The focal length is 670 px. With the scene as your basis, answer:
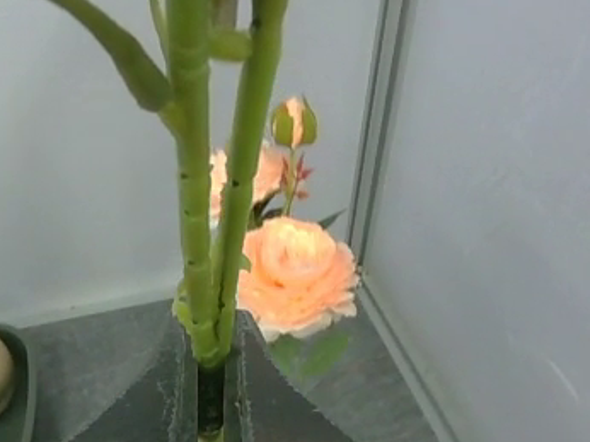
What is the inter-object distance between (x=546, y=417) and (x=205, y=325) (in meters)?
0.603

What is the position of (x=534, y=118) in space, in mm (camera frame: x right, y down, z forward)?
(199, -86, 582)

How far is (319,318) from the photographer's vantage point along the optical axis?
0.364m

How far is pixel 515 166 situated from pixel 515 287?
116 millimetres

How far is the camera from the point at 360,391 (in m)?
0.784

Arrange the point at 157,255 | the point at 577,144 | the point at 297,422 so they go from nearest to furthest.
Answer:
the point at 297,422
the point at 577,144
the point at 157,255

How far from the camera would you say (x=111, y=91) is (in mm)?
691

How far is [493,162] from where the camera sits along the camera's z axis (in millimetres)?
646

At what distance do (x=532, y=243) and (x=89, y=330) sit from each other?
1.725 feet

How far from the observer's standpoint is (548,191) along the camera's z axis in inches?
22.99

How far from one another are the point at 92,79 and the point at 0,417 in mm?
380

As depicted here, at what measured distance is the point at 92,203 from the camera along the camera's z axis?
771mm

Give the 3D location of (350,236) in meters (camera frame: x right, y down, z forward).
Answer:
(0.076, 0.022, 0.953)

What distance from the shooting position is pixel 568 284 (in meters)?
0.581

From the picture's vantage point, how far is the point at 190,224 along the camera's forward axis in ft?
0.320

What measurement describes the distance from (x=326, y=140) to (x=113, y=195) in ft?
0.885

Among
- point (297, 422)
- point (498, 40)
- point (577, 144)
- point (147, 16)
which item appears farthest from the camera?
point (147, 16)

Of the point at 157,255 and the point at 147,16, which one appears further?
the point at 157,255

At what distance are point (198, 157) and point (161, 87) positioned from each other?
11 millimetres

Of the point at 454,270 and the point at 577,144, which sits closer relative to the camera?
the point at 577,144

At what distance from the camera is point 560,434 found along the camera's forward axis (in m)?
0.625

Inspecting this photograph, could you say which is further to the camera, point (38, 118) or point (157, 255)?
point (157, 255)

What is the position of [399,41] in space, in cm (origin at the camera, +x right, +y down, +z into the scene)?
(11.3, -19.6, 74.9)
